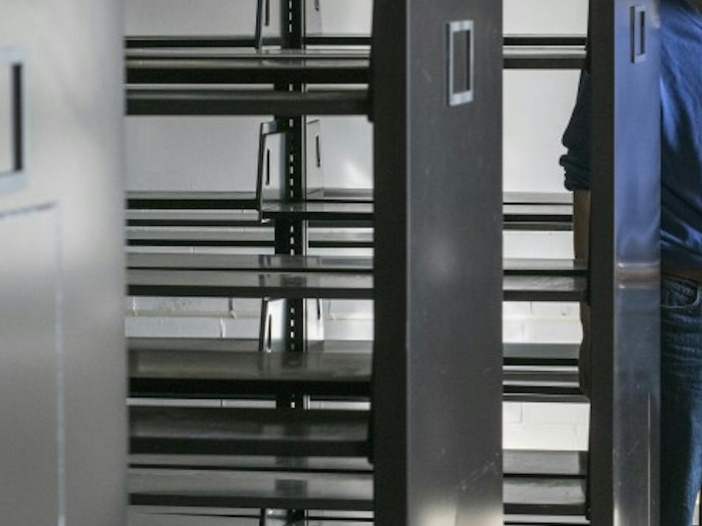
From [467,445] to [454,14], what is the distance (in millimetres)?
481

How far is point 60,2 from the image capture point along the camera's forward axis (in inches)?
41.6

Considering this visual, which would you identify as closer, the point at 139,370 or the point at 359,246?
the point at 139,370

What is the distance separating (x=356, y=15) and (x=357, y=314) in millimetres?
953

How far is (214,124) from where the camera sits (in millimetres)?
6127

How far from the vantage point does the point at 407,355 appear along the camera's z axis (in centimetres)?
184

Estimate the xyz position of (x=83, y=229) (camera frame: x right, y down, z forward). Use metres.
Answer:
(-0.15, -0.02, 1.08)

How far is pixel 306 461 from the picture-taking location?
316 cm

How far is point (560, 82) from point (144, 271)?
320cm

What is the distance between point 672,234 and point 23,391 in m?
2.51

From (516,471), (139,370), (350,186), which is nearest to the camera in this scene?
(139,370)

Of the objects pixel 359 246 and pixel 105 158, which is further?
pixel 359 246

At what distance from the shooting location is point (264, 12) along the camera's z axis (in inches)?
154

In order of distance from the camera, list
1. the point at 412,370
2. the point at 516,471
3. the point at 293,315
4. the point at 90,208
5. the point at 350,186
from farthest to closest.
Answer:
the point at 350,186 > the point at 293,315 > the point at 516,471 > the point at 412,370 > the point at 90,208

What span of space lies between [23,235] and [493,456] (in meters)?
1.33

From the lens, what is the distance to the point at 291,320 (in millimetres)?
4444

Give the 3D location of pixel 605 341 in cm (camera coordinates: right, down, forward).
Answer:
(38, 12, 281)

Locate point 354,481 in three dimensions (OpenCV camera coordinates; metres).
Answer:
(0.01, 0.36, 3.17)

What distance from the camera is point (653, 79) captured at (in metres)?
3.19

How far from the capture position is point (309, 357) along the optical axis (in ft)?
8.33

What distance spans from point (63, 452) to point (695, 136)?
247 centimetres

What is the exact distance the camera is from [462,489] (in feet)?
6.90

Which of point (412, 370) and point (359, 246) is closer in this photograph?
point (412, 370)
